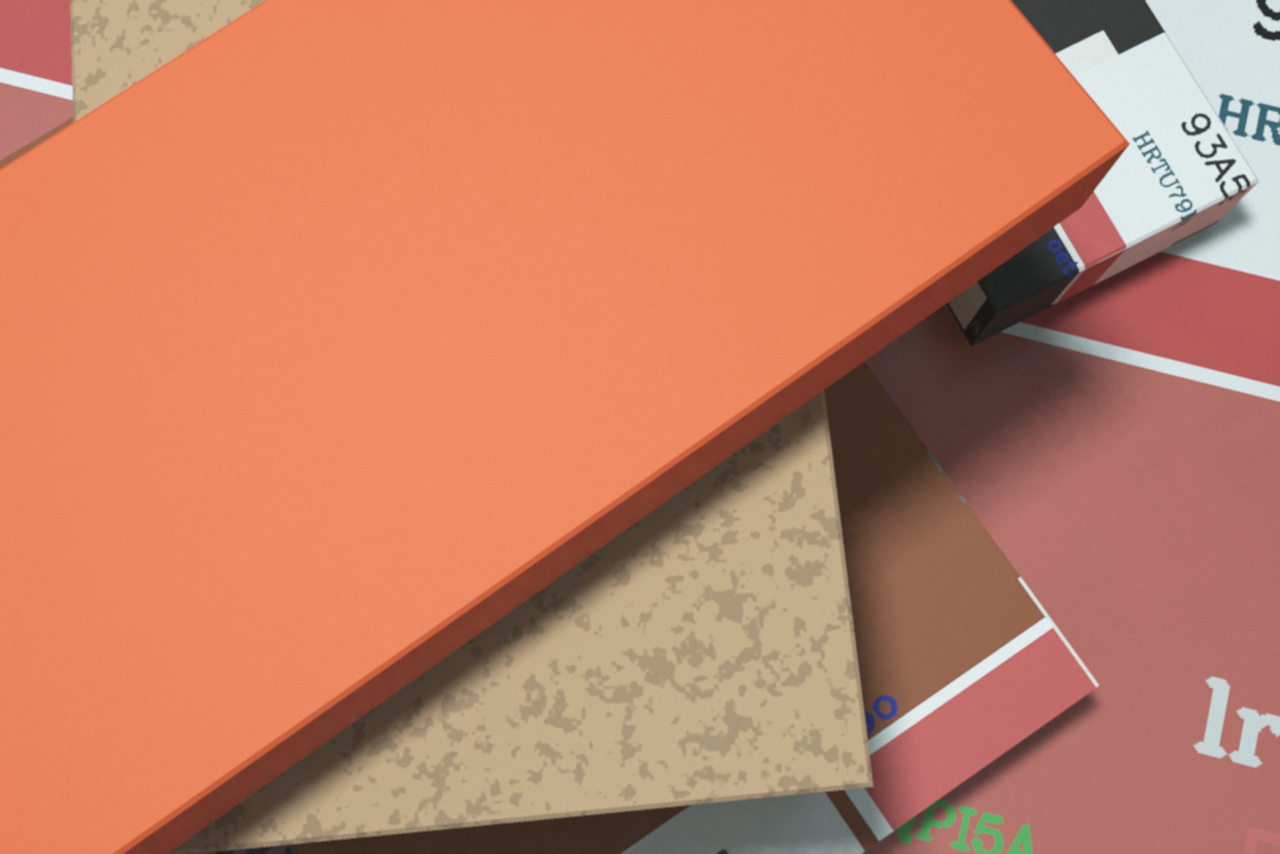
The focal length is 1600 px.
deeper object, point (238, 209) vs point (426, 838)	Point (426, 838)
3D distance between point (703, 273) and point (926, 533)	0.130 metres
point (926, 533) distance from lens	0.361 metres
point (91, 30) camera distance	0.296 metres
measured distance point (91, 30) to point (943, 26)	0.155 metres
point (175, 225) camera distance	0.255 metres
